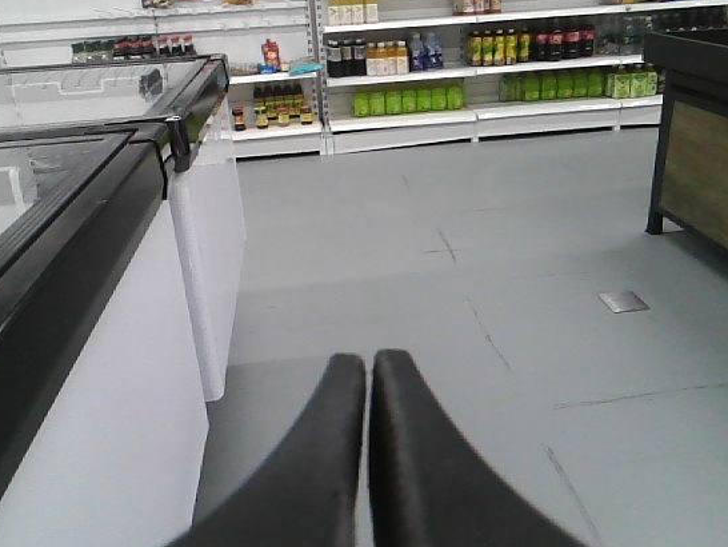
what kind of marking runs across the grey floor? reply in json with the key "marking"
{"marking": "thin dark lines"}
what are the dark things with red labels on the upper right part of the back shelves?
they look like bottles of a dark drink.
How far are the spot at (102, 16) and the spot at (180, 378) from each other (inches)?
approx. 136.2 inches
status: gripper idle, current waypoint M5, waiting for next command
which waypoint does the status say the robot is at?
the status gives the current waypoint as M5.
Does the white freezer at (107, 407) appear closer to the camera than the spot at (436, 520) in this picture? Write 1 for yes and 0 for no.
0
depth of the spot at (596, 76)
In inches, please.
approx. 158.6 inches
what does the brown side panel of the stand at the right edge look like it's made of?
it looks like it's made of wood.
